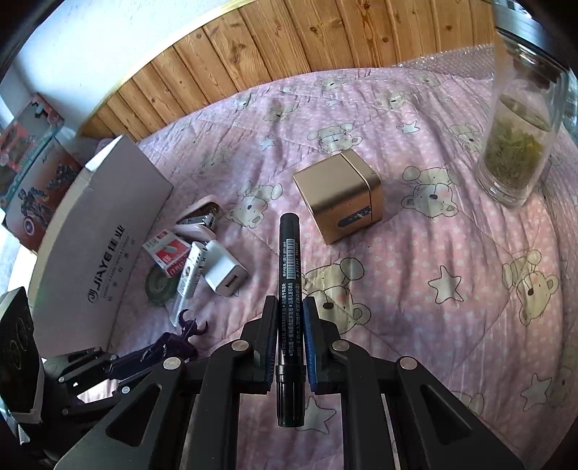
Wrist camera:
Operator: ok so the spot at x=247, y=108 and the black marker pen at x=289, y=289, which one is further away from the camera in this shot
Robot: the spot at x=247, y=108
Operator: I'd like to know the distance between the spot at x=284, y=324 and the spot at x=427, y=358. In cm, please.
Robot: 9.6 cm
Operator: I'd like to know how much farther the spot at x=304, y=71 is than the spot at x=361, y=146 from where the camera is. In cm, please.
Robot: 14.9 cm
